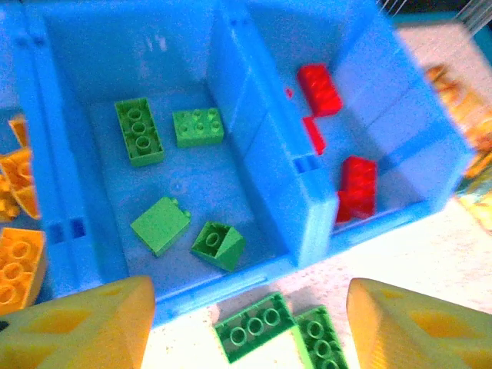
In the camera's view, which way would the red bricks at (357, 187) need to slide to line up with the orange bricks at (16, 265): right or left?
=> left
If the red bricks at (357, 187) and the orange bricks at (16, 265) were accidentally swapped, on which side of the red bricks at (357, 187) would the orange bricks at (16, 265) then be, left or right?
=> right
